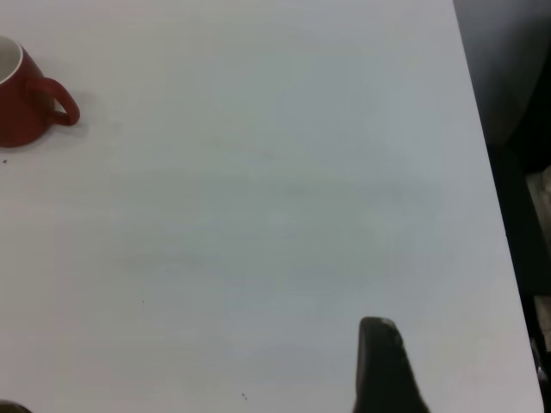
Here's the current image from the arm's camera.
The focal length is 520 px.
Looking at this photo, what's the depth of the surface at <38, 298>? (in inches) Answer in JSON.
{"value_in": 19.3}
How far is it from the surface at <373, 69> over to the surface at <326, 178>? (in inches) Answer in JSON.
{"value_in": 6.5}
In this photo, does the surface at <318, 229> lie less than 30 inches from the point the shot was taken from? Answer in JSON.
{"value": true}
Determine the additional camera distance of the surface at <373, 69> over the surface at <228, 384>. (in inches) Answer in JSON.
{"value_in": 6.8}
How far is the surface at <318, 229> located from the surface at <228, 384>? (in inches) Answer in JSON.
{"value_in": 6.8}
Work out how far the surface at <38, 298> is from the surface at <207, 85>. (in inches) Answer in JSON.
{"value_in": 11.7}
